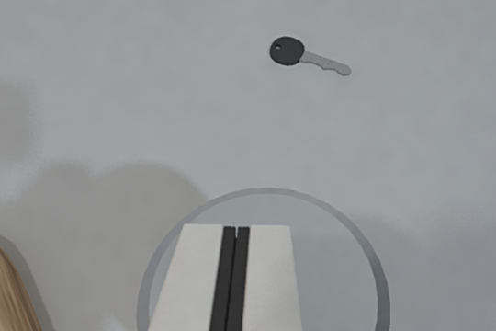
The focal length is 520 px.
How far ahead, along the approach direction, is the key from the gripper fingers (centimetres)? 23.8 cm
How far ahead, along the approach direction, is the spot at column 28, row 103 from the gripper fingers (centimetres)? 20.5 cm
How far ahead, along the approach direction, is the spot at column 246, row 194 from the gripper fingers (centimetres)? 4.6 cm
